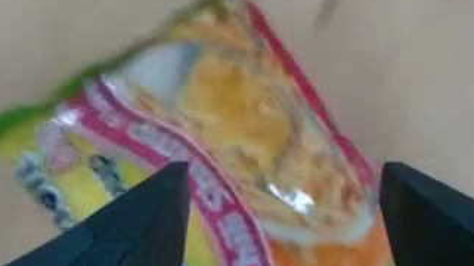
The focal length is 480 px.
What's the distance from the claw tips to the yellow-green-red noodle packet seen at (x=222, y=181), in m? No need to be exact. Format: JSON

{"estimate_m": 0.05}

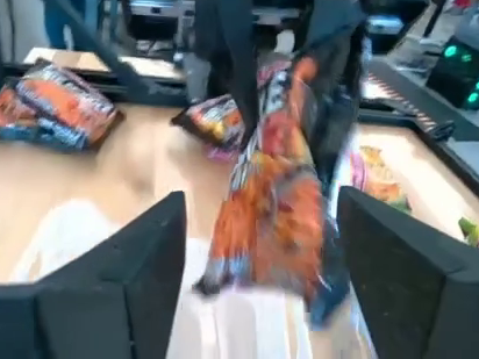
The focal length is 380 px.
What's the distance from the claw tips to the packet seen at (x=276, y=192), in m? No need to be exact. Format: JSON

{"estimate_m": 0.03}

